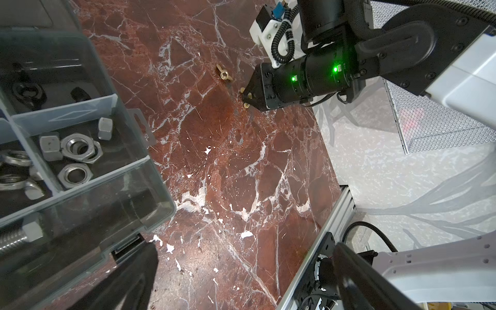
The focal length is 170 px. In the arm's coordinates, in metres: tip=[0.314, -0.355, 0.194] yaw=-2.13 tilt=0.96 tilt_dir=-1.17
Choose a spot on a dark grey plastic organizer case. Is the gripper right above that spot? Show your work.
Dark grey plastic organizer case: at (95, 215)
Spot straight below the gripper: (157, 227)
Offset right in the picture ≈ -0.064 m
Offset up in the picture ≈ 0.016 m
Picture right, in the arm's axes = (cos(yaw), sin(yaw)) = (cos(-2.13), sin(-2.13)) = (-0.531, -0.848)
Picture up, in the arm's axes = (-sin(yaw), cos(yaw)) = (0.848, -0.531)
Move = offset right × picture right + offset up × picture up = -0.064 × (-0.531, -0.848) + 0.016 × (0.848, -0.531) = (0.048, 0.046) m
New position = tip + move = (0.314, -0.355) + (0.048, 0.046) = (0.362, -0.309) m
Length of the move = √(0.048² + 0.046²) = 0.066 m
Lined up (within 0.02 m)? 0.066 ≥ 0.02, so no
